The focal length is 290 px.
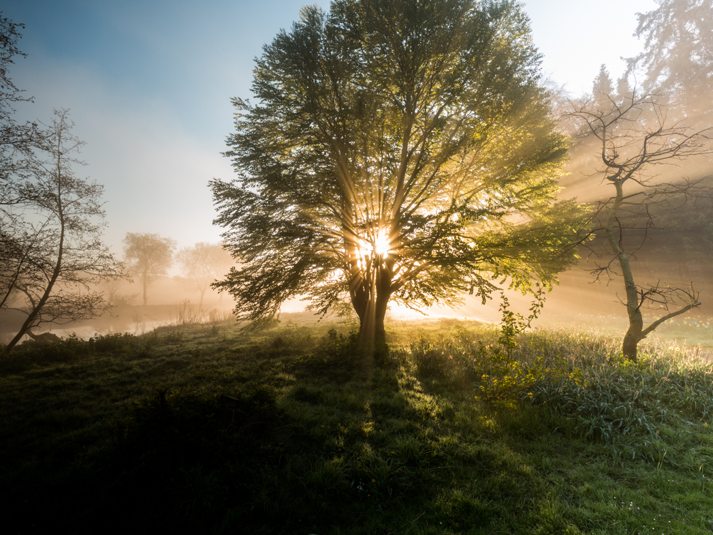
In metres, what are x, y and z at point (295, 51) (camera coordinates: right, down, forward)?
(-1.91, -6.89, 9.26)

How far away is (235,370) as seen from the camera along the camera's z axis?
8586mm

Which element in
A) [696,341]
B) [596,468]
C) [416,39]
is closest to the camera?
[596,468]

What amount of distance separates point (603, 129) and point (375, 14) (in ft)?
23.8

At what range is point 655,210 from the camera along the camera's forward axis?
21.8 metres

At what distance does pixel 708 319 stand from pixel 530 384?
2199 centimetres

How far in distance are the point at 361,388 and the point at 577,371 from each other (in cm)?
489

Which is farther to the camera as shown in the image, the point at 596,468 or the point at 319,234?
the point at 319,234

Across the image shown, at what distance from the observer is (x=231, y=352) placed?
1115 centimetres

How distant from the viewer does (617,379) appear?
6.33m

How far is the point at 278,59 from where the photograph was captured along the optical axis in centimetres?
969

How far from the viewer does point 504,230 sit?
372 inches

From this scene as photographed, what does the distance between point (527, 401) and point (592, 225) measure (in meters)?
8.08

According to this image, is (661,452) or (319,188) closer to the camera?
(661,452)

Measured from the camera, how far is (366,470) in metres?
3.98

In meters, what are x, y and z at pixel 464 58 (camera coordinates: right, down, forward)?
(3.32, -6.38, 8.59)

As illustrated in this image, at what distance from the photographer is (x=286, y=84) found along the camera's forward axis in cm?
1002

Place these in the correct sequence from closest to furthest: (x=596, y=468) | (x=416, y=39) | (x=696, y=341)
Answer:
(x=596, y=468), (x=416, y=39), (x=696, y=341)

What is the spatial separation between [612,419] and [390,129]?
989 centimetres

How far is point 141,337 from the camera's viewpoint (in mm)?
15458

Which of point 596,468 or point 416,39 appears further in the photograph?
point 416,39

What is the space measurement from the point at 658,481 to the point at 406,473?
339cm

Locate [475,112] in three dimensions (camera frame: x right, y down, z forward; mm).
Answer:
(3841, -4978, 9014)
